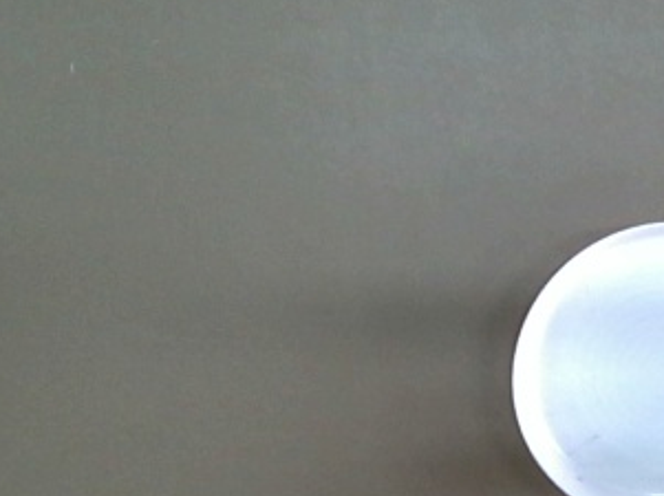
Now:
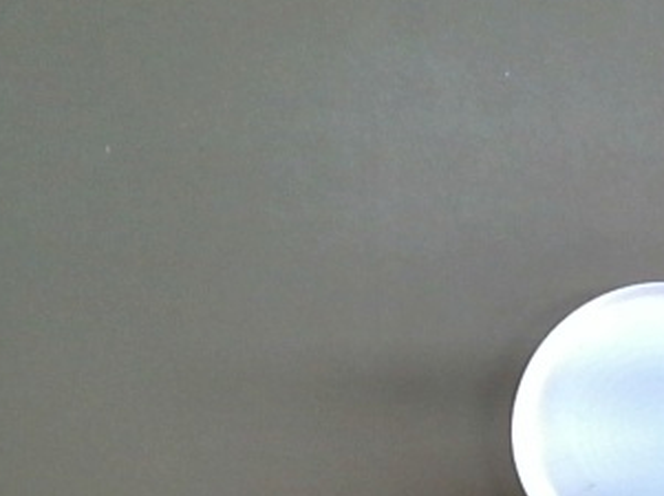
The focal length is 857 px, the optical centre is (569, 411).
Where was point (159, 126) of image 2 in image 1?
[129, 42]
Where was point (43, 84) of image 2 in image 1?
out of view
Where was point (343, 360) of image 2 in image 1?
[332, 301]
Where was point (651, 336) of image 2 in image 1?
[662, 279]
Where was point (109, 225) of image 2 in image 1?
[76, 152]
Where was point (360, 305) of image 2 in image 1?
[351, 242]
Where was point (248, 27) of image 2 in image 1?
out of view
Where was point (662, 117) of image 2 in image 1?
out of view
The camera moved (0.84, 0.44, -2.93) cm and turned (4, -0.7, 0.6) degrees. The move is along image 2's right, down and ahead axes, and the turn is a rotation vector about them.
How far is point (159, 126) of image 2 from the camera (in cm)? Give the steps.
In image 1: (129, 42)
Lens distortion: small
Without the rotation = (129, 42) rotated by (-4, 0.7, -0.6) degrees = (150, 117)
Disparity in x = 150 - 159 = -9 px, too small to triangulate
Depth ≈ 50.3 cm
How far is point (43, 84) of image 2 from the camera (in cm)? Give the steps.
In image 1: out of view, so can't triangulate
Depth ≈ 49.6 cm
